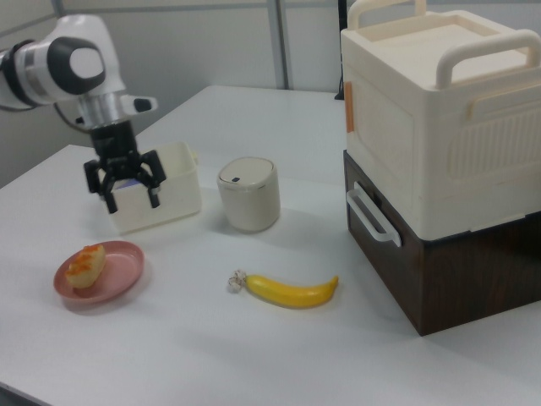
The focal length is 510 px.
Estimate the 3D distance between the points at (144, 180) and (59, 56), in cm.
25.7
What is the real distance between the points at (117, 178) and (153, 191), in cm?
7.1
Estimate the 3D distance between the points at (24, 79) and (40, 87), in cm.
2.8
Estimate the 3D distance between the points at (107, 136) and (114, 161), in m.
0.057
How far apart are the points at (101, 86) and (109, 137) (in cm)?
8.7
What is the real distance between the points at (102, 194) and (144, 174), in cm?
9.4
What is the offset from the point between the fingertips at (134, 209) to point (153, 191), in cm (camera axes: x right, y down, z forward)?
4.2, -3.3, -3.1
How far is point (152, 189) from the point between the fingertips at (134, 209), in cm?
6.3
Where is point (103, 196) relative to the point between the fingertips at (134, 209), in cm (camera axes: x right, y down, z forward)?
-5.9, -2.4, 0.0
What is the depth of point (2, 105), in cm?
82.4
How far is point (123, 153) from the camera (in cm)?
92.3
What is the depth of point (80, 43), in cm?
80.7
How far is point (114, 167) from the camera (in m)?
0.938
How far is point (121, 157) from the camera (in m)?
0.930
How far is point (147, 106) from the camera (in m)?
0.923
